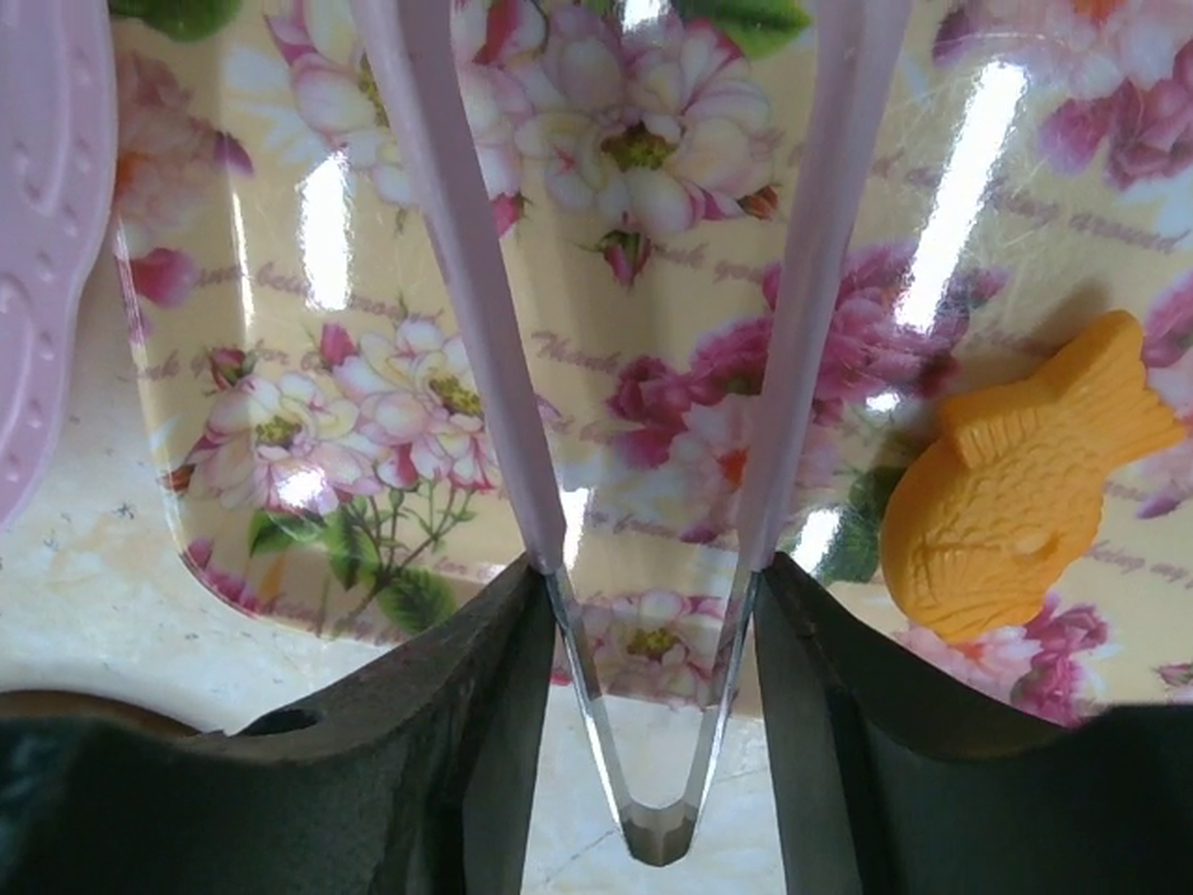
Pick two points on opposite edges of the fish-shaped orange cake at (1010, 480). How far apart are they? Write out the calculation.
Actual size ≈ 6.0 cm
Opposite edges: (904, 610), (1140, 324)
Apparent size = √((1140 − 904)² + (610 − 324)²) = 371 px
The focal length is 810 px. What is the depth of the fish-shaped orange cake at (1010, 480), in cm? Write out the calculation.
Depth = focal length × actual size ÷ apparent size = 810 × 6.0 ÷ 371 = 13.1 cm
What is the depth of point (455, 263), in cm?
12.9
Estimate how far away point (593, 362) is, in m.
0.142
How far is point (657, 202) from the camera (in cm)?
12.5
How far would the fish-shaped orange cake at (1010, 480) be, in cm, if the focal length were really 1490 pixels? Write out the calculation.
Depth = focal length × actual size ÷ apparent size = 1490 × 6.0 ÷ 371 = 24.1 cm
